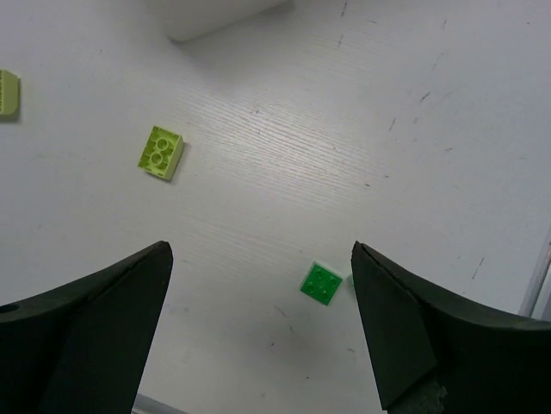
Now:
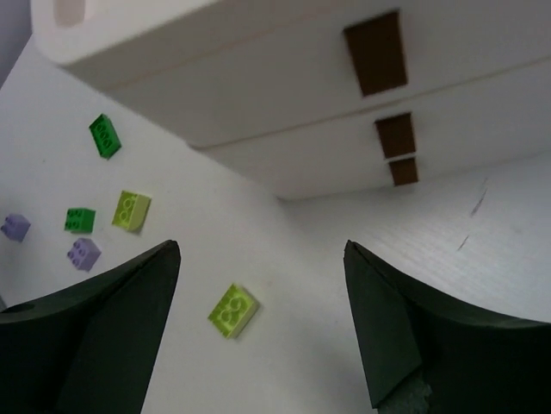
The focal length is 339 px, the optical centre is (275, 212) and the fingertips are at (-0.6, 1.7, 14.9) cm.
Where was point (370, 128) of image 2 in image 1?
out of view
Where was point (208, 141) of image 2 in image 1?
out of view
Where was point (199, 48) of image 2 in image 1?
out of view
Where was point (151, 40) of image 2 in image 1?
out of view
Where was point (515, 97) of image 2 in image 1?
out of view
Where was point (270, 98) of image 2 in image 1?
out of view
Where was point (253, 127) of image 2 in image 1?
out of view
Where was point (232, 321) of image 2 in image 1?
[163, 163]
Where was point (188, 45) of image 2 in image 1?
out of view
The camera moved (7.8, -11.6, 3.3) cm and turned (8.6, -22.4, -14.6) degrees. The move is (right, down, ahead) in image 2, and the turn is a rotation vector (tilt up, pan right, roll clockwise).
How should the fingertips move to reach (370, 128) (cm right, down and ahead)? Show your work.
Match in image 1: out of view, so can't triangulate
Depth by eye ≈ 21.2 cm
Right of the camera = (x - centre x) × depth / focal length = (370 - 275) × 21.2 / 339 = 5.9 cm
Down from the camera = (y - centre y) × depth / focal length = (128 - 212) × 21.2 / 339 = -5.3 cm
From the fingertips = (right, down, depth) - fingertips = (5.9, -5.3, 21.2) - (-0.6, 1.7, 14.9) = (6.5, -7.0, 6.3) cm
If I closed now, would that point be between the fingertips? no
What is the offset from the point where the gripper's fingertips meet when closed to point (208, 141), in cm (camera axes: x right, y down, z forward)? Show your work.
Match in image 1: out of view, so can't triangulate
Depth by eye ≈ 21.7 cm
Right of the camera = (x - centre x) × depth / focal length = (208 - 275) × 21.7 / 339 = -4.3 cm
Down from the camera = (y - centre y) × depth / focal length = (141 - 212) × 21.7 / 339 = -4.5 cm
From the fingertips = (right, down, depth) - fingertips = (-4.3, -4.5, 21.7) - (-0.6, 1.7, 14.9) = (-3.7, -6.2, 6.8) cm
If I closed now, would that point be between the fingertips? no
